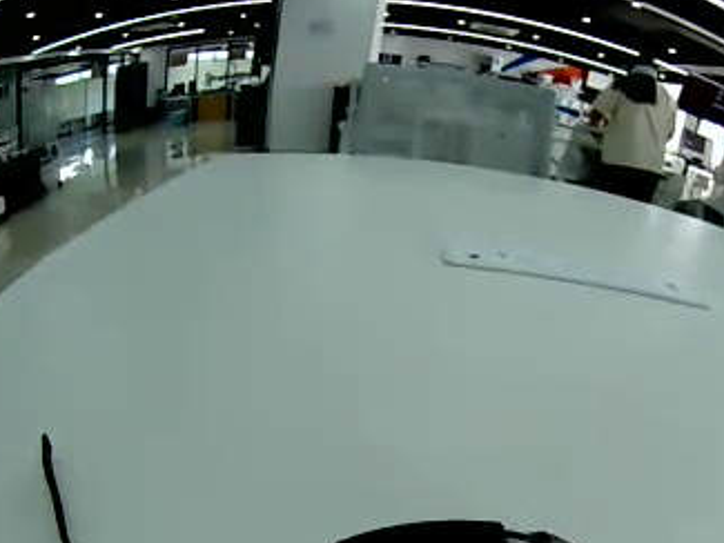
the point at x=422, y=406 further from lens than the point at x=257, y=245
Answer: No.
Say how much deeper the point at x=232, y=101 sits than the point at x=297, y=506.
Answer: 5.372m.
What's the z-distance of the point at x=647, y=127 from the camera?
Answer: About 2.675m from the camera.
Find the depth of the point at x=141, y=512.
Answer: Maybe 0.170m.
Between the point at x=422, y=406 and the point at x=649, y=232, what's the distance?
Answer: approx 0.629m
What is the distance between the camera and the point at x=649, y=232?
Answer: Approximately 0.675m.
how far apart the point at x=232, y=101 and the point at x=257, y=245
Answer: Roughly 5.753m.
